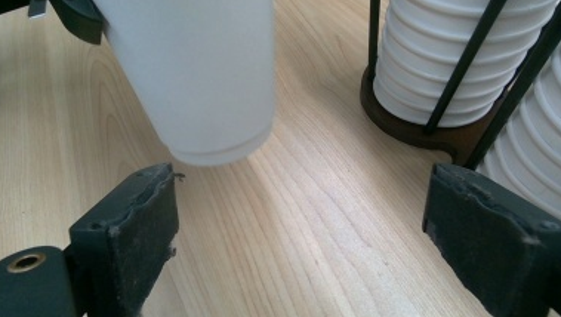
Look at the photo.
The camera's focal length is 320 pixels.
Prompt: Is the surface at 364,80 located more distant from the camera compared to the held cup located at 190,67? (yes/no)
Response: Yes.

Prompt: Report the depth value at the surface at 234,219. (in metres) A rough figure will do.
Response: 0.22 m.

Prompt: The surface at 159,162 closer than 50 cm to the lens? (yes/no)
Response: Yes.

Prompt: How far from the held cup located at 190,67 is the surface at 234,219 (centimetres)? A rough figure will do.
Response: 12 cm.

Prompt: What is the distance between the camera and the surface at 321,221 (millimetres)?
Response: 209 mm.

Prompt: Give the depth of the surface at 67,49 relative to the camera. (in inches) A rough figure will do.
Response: 14 in.

